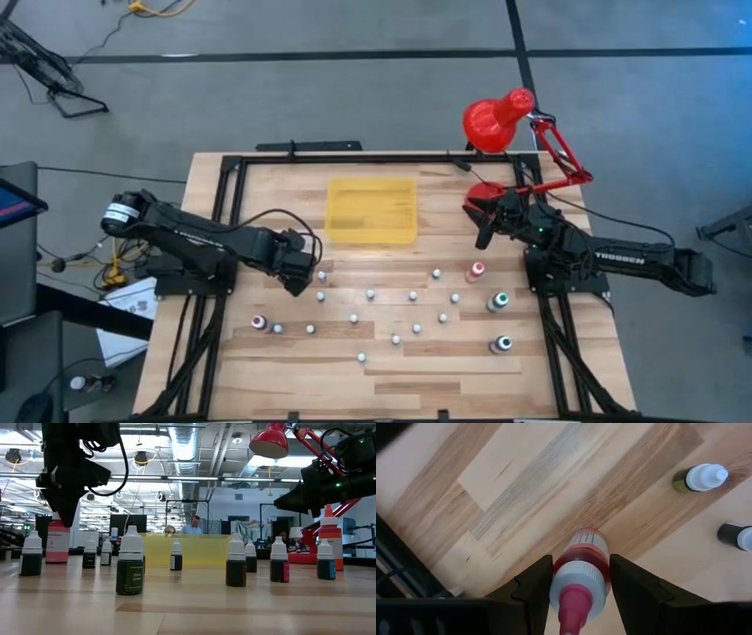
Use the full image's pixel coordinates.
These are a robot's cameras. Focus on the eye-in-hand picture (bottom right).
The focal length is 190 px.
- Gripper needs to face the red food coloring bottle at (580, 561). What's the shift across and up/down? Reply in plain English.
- The gripper is lined up with the red food coloring bottle at (580, 561) once it moves 0.2cm left and 0.7cm up.
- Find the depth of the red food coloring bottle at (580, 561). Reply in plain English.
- Along the camera's viewing axis, the red food coloring bottle at (580, 561) is 9.9cm out.
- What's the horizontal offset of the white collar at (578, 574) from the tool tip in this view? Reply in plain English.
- Measured left/right from the fingertips, the white collar at (578, 574) sits 0.4cm left.
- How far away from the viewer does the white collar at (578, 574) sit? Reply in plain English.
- The depth of the white collar at (578, 574) is 9.0cm.
